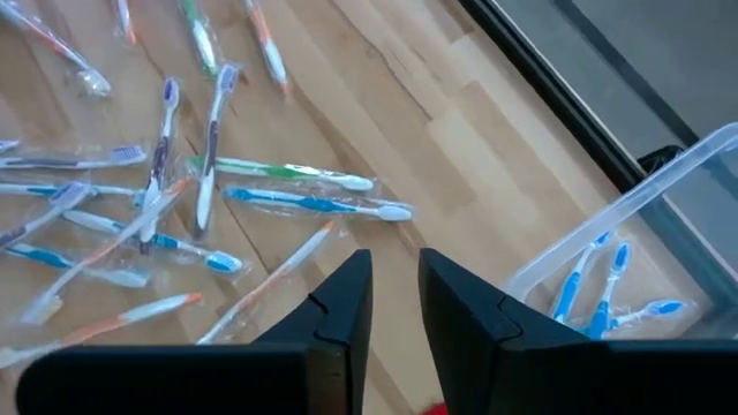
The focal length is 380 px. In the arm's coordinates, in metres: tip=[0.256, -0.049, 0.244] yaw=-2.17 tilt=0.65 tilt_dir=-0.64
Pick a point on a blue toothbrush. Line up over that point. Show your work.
Blue toothbrush: pixel (601, 317)
Going straight down, the gripper lands at: (370, 302)
Error right in the image ≈ 0.220 m
Error up in the image ≈ -0.015 m
Image right, in the arm's axes = (cos(yaw), sin(yaw)) = (cos(-2.17), sin(-2.17)) = (-0.564, -0.826)
Image up, in the arm's axes = (-sin(yaw), cos(yaw)) = (0.826, -0.564)
Move = error right × image right + error up × image up = 0.220 × (-0.564, -0.826) + (-0.015) × (0.826, -0.564) = (-0.136, -0.173) m
New position = tip + move = (0.256, -0.049) + (-0.136, -0.173) = (0.120, -0.222) m
Distance to move = √((-0.136)² + (-0.173)²) = 0.220 m
Lined up already (within 0.02 m)? 0.220 ≥ 0.02, so no
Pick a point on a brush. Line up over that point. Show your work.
Brush: pixel (268, 197)
Going straight down, the gripper lands at: (370, 302)
Error right in the image ≈ -0.101 m
Error up in the image ≈ 0.098 m
Image right, in the arm's axes = (cos(yaw), sin(yaw)) = (cos(-2.17), sin(-2.17)) = (-0.564, -0.826)
Image up, in the arm's axes = (-sin(yaw), cos(yaw)) = (0.826, -0.564)
Move = error right × image right + error up × image up = -0.101 × (-0.564, -0.826) + 0.098 × (0.826, -0.564) = (0.138, 0.028) m
New position = tip + move = (0.256, -0.049) + (0.138, 0.028) = (0.394, -0.021) m
Distance to move = √(0.138² + 0.028²) = 0.141 m
Lined up already (within 0.02 m)? 0.141 ≥ 0.02, so no
